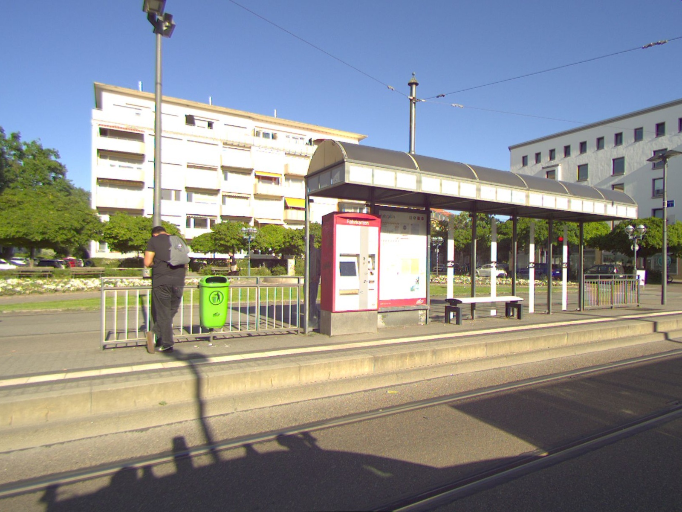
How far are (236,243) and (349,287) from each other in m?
29.1

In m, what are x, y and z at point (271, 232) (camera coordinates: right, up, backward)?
(-7.18, 2.37, -43.89)

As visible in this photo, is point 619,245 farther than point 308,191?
Yes

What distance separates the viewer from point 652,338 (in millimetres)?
8041

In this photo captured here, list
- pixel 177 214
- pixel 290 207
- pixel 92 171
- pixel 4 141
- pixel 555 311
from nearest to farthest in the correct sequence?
pixel 555 311
pixel 92 171
pixel 177 214
pixel 290 207
pixel 4 141

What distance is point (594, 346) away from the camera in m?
7.17

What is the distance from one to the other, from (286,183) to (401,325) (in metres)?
48.5

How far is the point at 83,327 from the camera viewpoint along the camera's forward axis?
777 centimetres

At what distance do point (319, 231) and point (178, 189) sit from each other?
44.9 metres

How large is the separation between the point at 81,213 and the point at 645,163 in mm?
53791

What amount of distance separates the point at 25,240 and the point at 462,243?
4470cm

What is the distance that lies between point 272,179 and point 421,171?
48.8 metres

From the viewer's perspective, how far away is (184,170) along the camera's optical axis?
48504 mm

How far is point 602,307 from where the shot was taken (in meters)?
10.9

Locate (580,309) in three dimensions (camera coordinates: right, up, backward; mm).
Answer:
(6004, -1284, -10293)

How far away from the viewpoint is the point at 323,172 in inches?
249

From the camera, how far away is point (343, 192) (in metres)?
7.47

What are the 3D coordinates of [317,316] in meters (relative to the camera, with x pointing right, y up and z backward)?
(-0.38, -0.96, -7.00)

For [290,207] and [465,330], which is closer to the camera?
[465,330]

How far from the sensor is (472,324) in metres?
7.59

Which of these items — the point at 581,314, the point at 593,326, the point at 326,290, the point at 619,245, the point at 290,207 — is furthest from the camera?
the point at 290,207

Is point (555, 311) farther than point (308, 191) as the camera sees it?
Yes

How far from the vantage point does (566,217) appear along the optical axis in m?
10.6
